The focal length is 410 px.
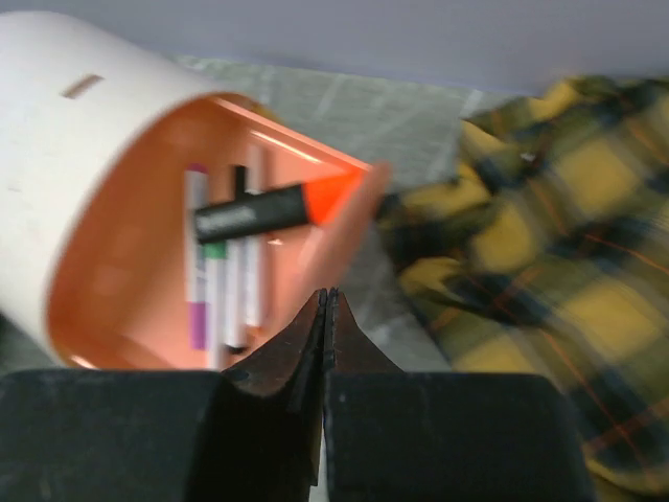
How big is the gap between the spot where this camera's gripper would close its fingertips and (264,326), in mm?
119

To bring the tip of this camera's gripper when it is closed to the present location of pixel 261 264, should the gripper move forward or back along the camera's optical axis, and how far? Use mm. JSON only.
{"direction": "forward", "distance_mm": 108}

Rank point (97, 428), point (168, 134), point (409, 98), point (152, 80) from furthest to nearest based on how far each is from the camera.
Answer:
point (409, 98) > point (168, 134) > point (152, 80) > point (97, 428)

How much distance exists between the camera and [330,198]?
0.24 m

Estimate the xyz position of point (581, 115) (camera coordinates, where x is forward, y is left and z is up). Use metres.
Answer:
(0.367, -0.216, 0.120)

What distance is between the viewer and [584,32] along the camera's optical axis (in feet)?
1.09

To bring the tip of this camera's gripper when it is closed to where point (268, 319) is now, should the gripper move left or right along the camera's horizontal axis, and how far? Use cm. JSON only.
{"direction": "left", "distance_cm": 4.1}

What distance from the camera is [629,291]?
304 millimetres

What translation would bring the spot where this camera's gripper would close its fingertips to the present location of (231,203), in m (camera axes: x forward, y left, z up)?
(0.103, 0.063, 0.046)

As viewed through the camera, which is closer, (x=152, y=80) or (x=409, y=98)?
(x=152, y=80)

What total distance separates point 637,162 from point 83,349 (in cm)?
45.0

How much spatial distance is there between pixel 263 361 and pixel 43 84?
0.819 feet

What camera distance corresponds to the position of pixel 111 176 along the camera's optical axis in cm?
21.9

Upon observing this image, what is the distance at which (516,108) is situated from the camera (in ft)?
1.33

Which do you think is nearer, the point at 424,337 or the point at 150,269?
the point at 150,269

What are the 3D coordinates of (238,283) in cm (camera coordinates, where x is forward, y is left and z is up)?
(25.6, 6.5, -2.2)

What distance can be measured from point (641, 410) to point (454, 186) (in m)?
0.23

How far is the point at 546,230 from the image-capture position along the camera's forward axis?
363mm

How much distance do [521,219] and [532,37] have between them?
0.518 ft

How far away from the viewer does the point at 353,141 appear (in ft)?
1.48

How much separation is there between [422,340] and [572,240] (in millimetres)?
165

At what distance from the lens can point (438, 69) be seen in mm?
426

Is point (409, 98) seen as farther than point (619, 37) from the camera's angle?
Yes

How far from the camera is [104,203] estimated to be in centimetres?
23.1

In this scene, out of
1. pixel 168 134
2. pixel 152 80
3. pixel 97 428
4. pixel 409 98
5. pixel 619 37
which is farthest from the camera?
pixel 409 98

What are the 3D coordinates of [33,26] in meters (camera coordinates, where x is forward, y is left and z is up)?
(0.268, 0.203, 0.146)

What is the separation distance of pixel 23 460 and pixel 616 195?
0.42m
